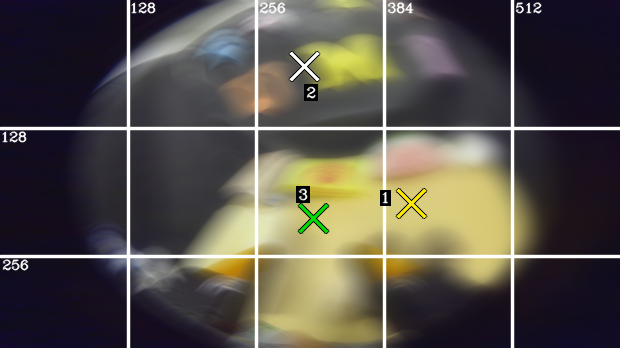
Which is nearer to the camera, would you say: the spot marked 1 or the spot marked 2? the spot marked 1
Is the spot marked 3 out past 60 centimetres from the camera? nope
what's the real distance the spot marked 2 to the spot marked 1 approximately 80.6 centimetres
